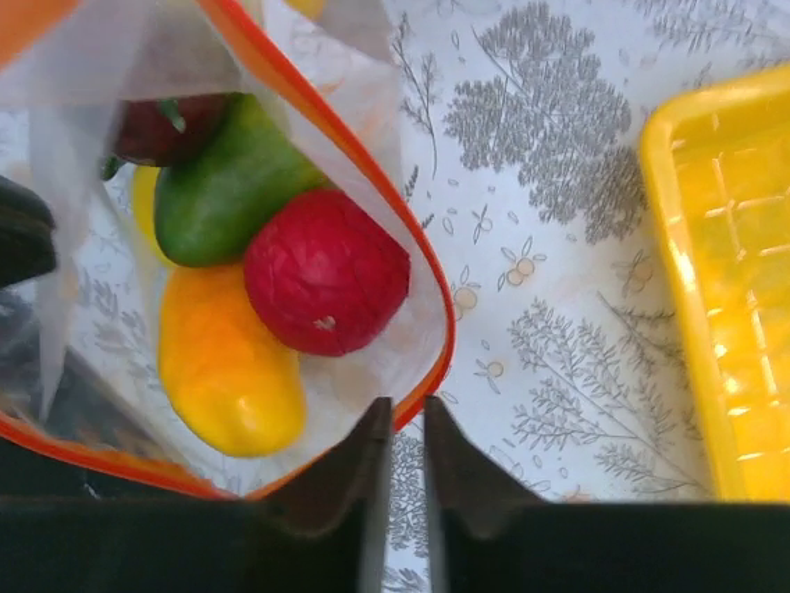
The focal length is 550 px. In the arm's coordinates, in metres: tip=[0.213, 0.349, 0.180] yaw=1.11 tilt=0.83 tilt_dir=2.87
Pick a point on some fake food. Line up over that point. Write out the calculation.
Fake food: at (324, 269)
Where the gripper would land: (468, 356)
Gap right in the picture ≈ -0.039 m
Gap up in the picture ≈ 0.041 m
Picture right, in the arm's axes = (cos(yaw), sin(yaw)) = (cos(1.11), sin(1.11)) = (0.445, 0.896)
Picture up, in the arm's axes = (-sin(yaw), cos(yaw)) = (-0.896, 0.445)
Move = gap right * picture right + gap up * picture up = -0.039 * (0.445, 0.896) + 0.041 * (-0.896, 0.445) = (-0.054, -0.017) m
Target = tip + move = (0.213, 0.349) + (-0.054, -0.017) = (0.159, 0.332) m
Length of the move = sqrt((-0.054)^2 + (-0.017)^2) = 0.057 m
Lined up before the move (within 0.02 m)? 0.057 >= 0.02, so no
